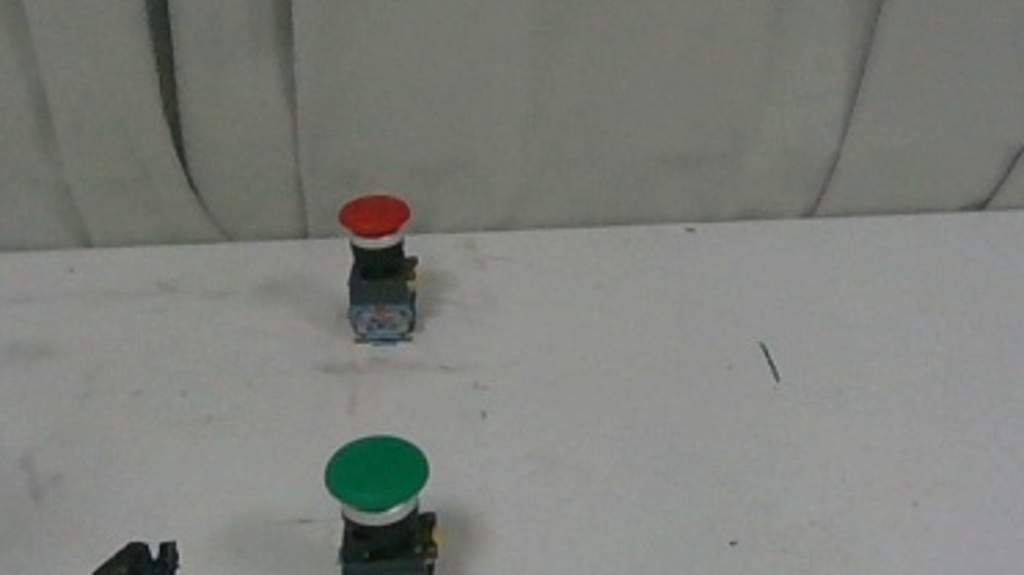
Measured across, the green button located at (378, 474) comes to 1.4 inches.
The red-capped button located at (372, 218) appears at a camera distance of 22.7 inches.
